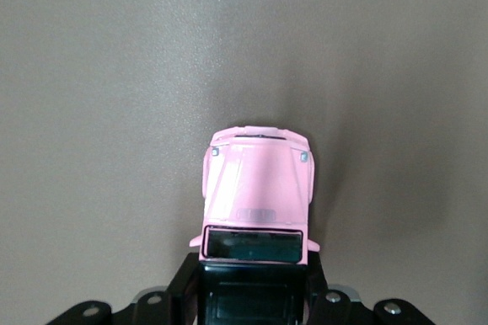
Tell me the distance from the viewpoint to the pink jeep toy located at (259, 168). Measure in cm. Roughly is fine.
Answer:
About 14 centimetres from the camera.
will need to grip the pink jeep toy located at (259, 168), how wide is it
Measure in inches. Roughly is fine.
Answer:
That'd be about 2 inches.
